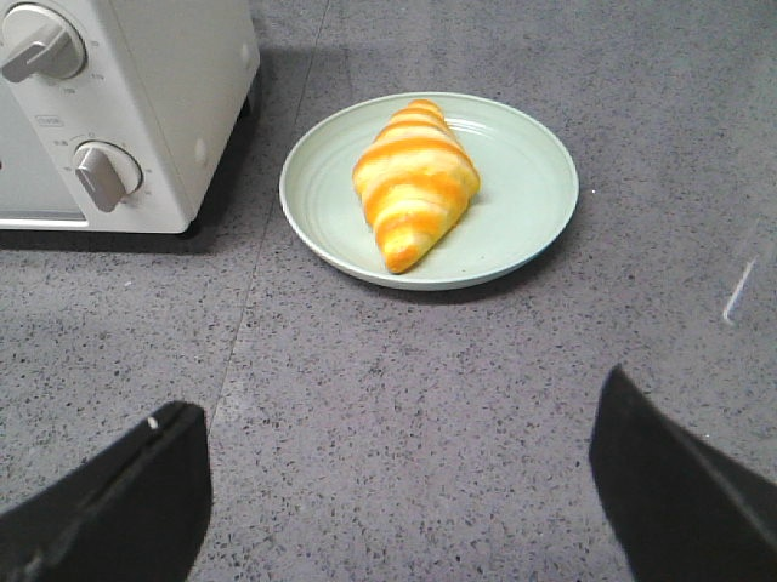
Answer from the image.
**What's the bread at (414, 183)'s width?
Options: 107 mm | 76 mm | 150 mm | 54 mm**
76 mm

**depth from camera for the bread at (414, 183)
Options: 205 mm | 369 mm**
369 mm

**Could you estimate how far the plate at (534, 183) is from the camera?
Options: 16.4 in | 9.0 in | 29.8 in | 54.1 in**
16.4 in

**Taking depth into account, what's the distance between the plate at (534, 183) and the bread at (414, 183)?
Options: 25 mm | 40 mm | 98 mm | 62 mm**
98 mm

